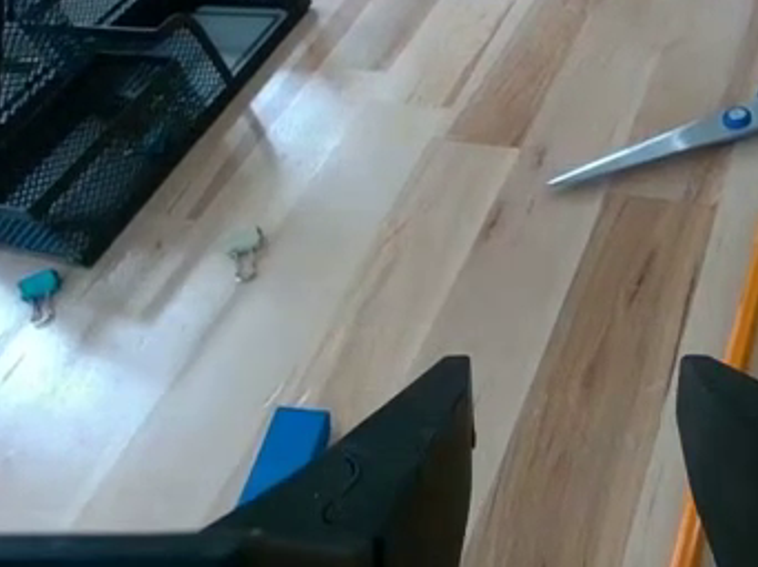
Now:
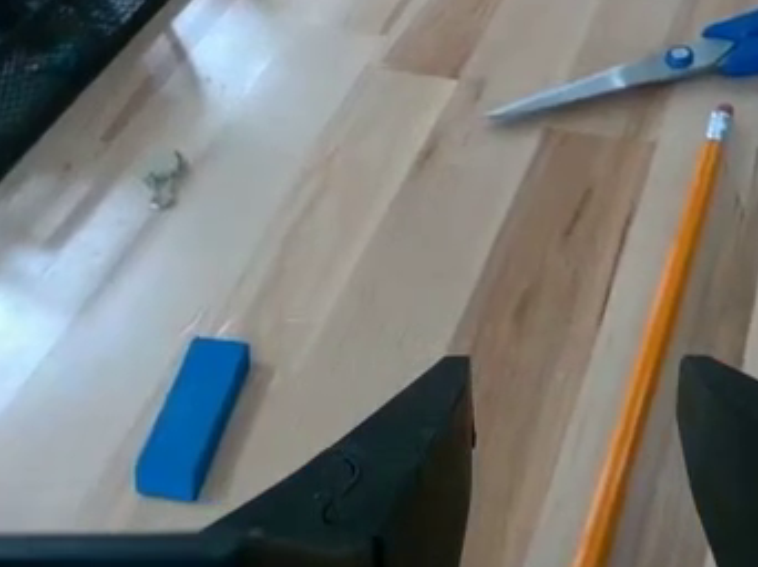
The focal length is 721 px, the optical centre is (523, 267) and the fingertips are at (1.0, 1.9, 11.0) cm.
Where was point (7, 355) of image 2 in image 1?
[107, 425]
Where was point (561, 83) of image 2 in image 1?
[621, 147]
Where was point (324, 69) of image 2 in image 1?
[392, 143]
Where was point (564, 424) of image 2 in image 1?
[636, 490]
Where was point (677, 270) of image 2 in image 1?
[744, 331]
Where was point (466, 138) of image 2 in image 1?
[530, 205]
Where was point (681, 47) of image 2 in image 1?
[738, 108]
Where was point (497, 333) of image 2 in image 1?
[568, 398]
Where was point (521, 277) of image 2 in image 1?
[589, 342]
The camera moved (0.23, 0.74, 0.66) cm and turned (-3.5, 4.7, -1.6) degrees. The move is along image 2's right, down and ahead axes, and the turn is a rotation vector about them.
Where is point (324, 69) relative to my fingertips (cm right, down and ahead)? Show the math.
Match in image 1: (392, 143)
Lens distortion: small
Without the rotation = (392, 143) rotated by (3.5, -4.7, 1.6) degrees = (332, 90)
Disparity in y = 90 − 69 = 21 px
Pixels from centre = 90 − 267 = -177 px
Depth = (focal length × move down − pixels from centre × move ahead) / disparity = (721 × 0.74 − (-177) × 0.66) / 21 = (533.54 − (-116.82)) / 21 = 650.36 / 21 = 31.0 cm
Right of the camera = (x − centre x) × depth / focal length = (324 − 523) × 31.0 / 721 = -8.6 cm
Down from the camera = (y − centre y) × depth / focal length = (69 − 267) × 31.0 / 721 = -8.5 cm
From the fingertips = (right, down, depth) − fingertips = (-8.6, -8.5, 31.0) − (1.0, 1.9, 11.0) = (-9.6, -10.4, 20.0) cm
Between the fingers? no
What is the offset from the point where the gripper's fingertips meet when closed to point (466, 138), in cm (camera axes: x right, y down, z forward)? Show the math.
Match in image 1: (530, 205)
Lens distortion: small
Without the rotation = (530, 205) rotated by (3.5, -4.7, 1.6) degrees = (473, 160)
Disparity in y = 160 − 138 = 22 px
Pixels from centre = 160 − 267 = -107 px
Depth = (focal length × move down − pixels from centre × move ahead) / disparity = (721 × 0.74 − (-107) × 0.66) / 22 = (533.54 − (-70.62)) / 22 = 604.16 / 22 = 27.5 cm
Right of the camera = (x − centre x) × depth / focal length = (466 − 523) × 27.5 / 721 = -2.2 cm
Down from the camera = (y − centre y) × depth / focal length = (138 − 267) × 27.5 / 721 = -4.9 cm
From the fingertips = (right, down, depth) − fingertips = (-2.2, -4.9, 27.5) − (1.0, 1.9, 11.0) = (-3.2, -6.8, 16.5) cm
Between the fingers? no
